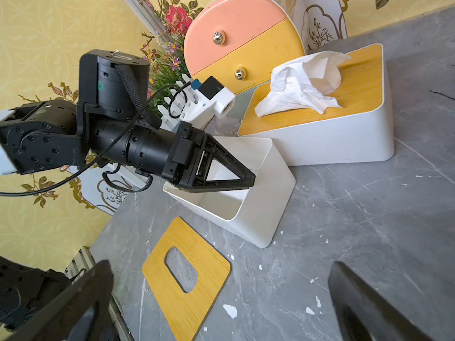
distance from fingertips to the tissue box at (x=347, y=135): 264 mm
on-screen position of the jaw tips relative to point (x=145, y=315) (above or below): Above
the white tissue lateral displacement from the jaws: Right 103 mm
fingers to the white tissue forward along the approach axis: 201 mm
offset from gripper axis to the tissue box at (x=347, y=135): Right 169 mm; down 28 mm
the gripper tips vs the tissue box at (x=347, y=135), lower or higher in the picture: Lower
